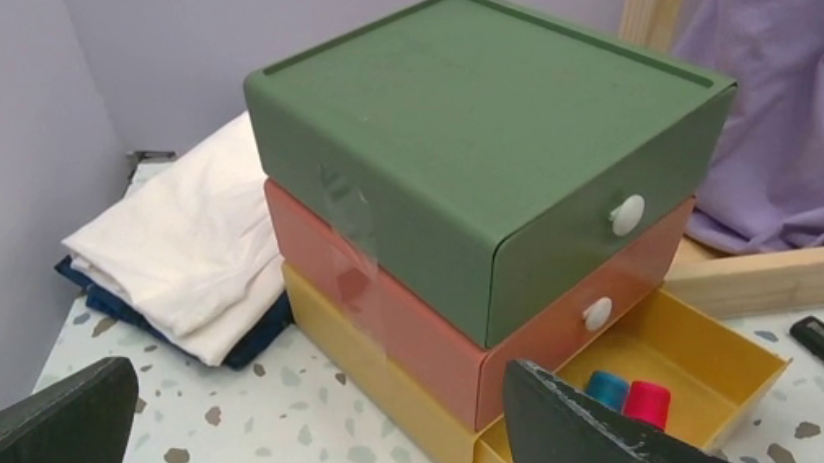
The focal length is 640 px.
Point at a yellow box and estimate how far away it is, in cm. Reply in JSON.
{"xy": [663, 343], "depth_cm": 45.7}
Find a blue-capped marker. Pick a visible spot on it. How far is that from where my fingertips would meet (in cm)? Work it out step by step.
Where the fingertips would meet: pixel (317, 376), depth ≈ 14.8 cm
Blue-capped marker: pixel (609, 388), depth ≈ 43.0 cm
Forward = object depth - fingertip depth = 43.0 - 14.8 = 28.2 cm
Right of the fingertips ≈ 18.2 cm
Down from the fingertips ≈ 5.6 cm
Distance = √(forward² + right² + down²) = √(28.2² + 18.2² + 5.6²) = 34.0 cm
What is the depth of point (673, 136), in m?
0.309
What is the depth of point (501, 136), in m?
0.310
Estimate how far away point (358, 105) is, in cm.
34.2
